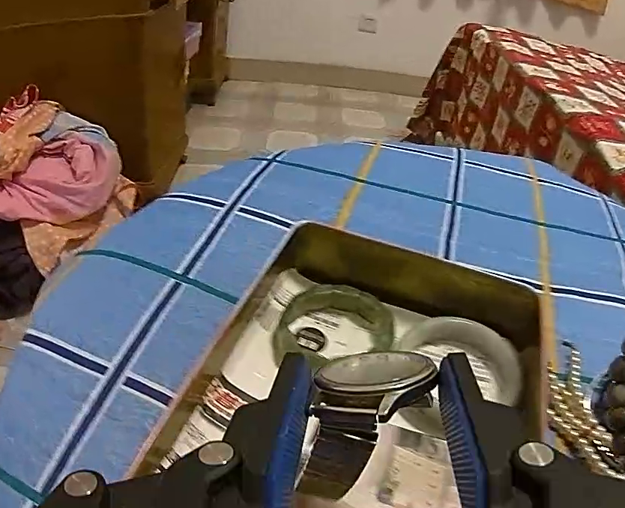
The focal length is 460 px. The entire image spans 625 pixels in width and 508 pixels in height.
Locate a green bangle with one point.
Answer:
[342,324]

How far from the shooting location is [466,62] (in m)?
1.199

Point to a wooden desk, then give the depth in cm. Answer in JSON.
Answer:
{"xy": [83, 31], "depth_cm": 93.9}

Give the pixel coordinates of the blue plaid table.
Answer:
(293, 211)

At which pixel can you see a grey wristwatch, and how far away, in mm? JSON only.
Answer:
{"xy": [377, 381], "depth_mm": 116}

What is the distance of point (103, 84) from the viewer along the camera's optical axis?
3.388ft

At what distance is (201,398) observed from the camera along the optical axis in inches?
7.96

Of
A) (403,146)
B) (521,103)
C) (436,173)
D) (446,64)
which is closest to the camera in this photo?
(436,173)

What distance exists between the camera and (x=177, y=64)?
1240mm

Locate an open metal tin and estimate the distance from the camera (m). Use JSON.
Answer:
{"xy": [530, 312], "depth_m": 0.238}

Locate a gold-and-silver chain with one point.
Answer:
(574,406)

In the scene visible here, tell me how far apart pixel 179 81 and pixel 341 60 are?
1.113 metres

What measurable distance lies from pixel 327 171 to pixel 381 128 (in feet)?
5.353

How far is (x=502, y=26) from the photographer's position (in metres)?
1.970

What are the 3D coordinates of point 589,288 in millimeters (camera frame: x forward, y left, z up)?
(303, -207, -27)

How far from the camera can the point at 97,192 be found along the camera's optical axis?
1.008m

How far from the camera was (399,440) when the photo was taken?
21.1cm

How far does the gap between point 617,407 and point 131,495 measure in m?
0.257

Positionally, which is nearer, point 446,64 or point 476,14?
point 446,64

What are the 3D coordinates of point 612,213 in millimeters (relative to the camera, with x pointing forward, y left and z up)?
(381, -291, 39)

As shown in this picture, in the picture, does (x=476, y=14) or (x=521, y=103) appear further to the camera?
(x=476, y=14)

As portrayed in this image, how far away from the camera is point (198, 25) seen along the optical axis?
151.8cm

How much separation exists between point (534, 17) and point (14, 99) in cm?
224.4
